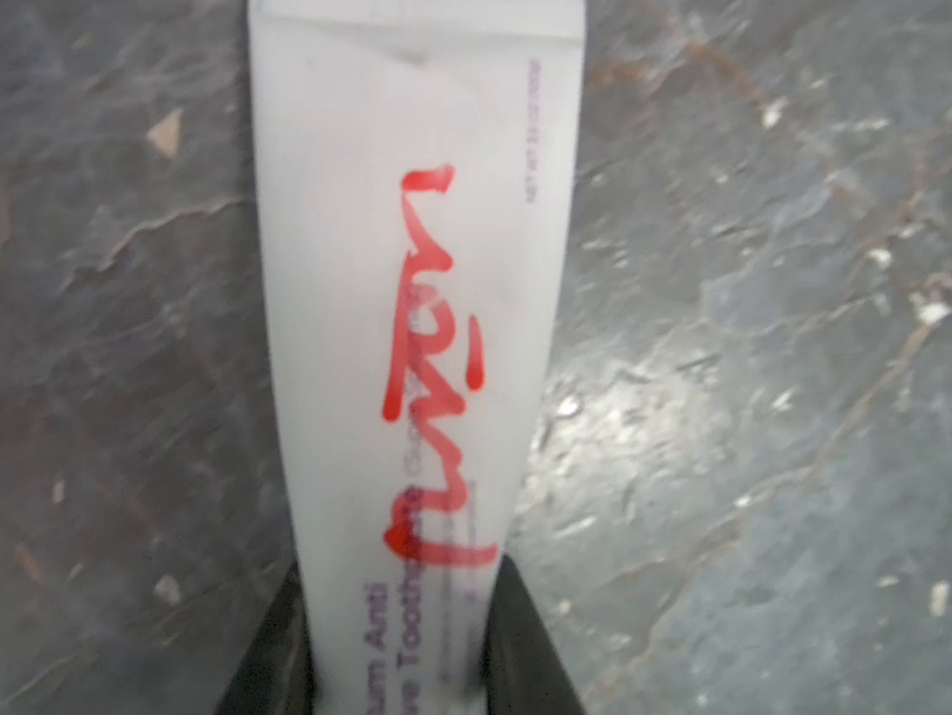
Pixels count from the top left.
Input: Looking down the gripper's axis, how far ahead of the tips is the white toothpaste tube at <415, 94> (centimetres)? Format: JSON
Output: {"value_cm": 2.4}
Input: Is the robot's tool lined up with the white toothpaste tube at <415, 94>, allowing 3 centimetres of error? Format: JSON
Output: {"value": false}
